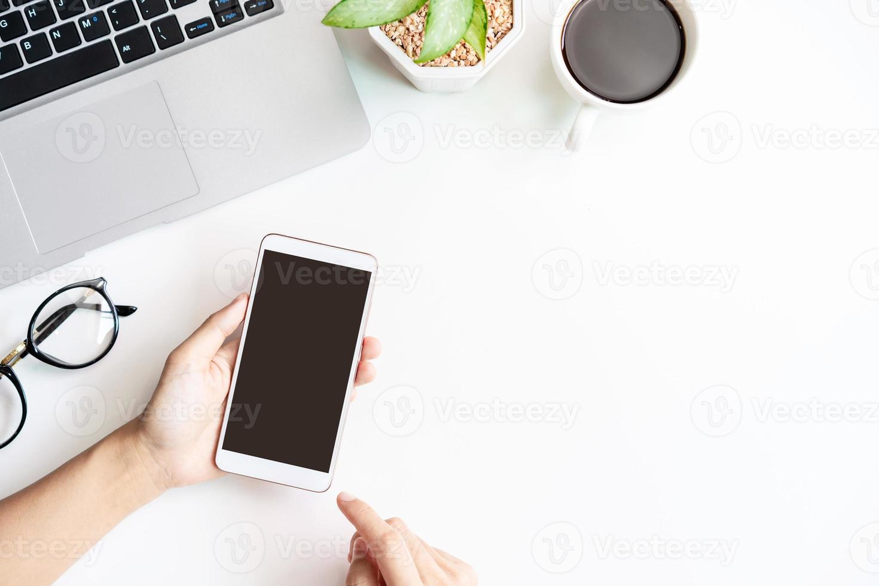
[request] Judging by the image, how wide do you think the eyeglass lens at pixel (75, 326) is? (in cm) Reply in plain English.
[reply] That'd be about 5.2 centimetres.
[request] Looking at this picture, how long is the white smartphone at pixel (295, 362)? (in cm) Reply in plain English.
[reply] It comes to about 14.7 centimetres.
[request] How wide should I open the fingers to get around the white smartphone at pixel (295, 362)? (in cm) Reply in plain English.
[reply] 7.1 centimetres wide.
